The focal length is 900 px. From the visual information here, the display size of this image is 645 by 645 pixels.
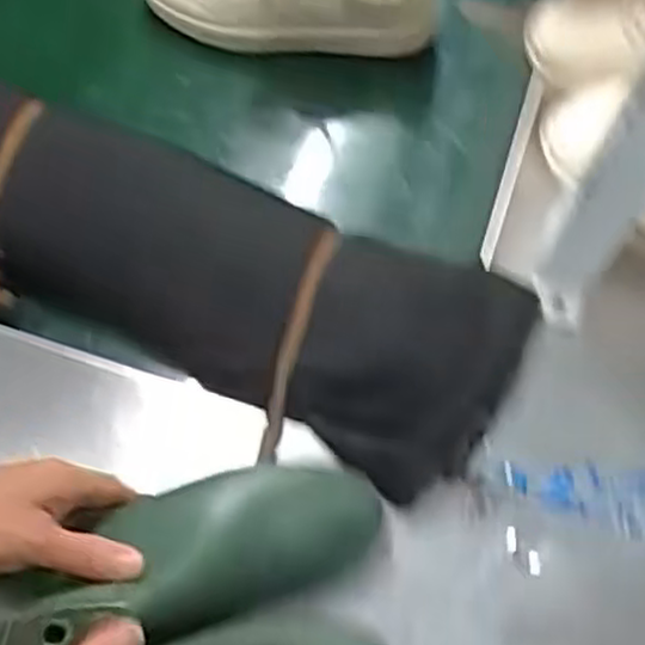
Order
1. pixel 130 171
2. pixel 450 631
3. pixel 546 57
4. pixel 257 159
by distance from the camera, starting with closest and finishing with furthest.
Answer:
pixel 450 631, pixel 130 171, pixel 546 57, pixel 257 159

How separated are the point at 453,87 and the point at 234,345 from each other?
34.4cm

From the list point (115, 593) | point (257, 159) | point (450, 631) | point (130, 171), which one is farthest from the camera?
point (257, 159)

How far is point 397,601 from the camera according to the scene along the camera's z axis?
0.584 meters

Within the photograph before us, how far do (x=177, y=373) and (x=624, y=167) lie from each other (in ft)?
1.085

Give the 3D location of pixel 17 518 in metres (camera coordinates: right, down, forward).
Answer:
(-0.158, 0.102, 0.470)

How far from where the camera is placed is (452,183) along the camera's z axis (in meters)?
0.745

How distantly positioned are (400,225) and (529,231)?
4.81 inches

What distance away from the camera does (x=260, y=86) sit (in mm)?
838

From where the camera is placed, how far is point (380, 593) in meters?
0.585

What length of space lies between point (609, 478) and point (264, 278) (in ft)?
0.895

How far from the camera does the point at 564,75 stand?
2.350 feet

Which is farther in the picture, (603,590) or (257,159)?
(257,159)

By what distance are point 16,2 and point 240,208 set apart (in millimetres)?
366

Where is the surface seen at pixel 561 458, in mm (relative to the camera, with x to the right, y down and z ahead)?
(163, 92, 616)

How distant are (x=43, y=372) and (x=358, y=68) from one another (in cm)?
39.6

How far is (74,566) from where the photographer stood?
19.00 inches

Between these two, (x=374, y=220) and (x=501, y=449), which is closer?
(x=501, y=449)

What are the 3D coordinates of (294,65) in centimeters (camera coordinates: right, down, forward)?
(-2.6, -23.5, 81.5)

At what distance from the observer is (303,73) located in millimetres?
824

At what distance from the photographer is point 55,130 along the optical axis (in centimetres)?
64.2

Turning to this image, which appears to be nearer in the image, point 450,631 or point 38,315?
point 450,631

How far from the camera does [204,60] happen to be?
81.5 cm
